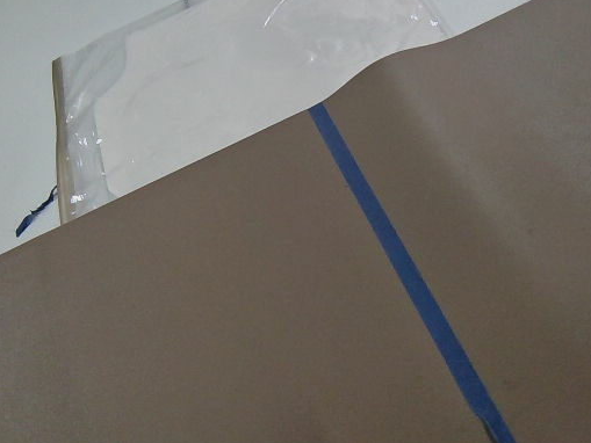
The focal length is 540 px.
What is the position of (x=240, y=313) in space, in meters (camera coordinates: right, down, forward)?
(-0.029, 0.049, 0.290)

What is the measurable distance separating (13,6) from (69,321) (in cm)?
50.9

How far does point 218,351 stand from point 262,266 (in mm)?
51

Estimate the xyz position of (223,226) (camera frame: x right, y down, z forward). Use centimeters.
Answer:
(-4.2, 0.3, 31.6)

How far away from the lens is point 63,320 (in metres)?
0.318

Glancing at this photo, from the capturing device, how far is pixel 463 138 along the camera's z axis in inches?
11.77

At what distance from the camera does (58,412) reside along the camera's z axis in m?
0.294

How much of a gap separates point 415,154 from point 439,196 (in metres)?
0.030

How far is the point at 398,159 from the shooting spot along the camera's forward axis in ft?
0.997

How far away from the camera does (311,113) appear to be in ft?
1.098

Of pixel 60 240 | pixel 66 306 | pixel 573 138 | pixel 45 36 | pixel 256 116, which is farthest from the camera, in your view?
pixel 45 36

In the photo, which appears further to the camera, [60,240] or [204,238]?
[60,240]

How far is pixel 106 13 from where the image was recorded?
0.601m

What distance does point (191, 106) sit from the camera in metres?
0.503

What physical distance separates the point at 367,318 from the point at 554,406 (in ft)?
0.298

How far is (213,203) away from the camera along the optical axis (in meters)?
0.326

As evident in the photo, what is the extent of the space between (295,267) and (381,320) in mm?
55

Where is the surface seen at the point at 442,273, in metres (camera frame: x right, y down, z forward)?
(0.074, 0.026, 0.269)

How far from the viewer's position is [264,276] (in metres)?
0.295

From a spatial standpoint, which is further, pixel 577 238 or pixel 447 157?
pixel 447 157

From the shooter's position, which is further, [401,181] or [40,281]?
[40,281]

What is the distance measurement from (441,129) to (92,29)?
17.71 inches

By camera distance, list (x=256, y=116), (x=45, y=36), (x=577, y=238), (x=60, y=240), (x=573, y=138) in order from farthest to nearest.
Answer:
1. (x=45, y=36)
2. (x=256, y=116)
3. (x=60, y=240)
4. (x=573, y=138)
5. (x=577, y=238)
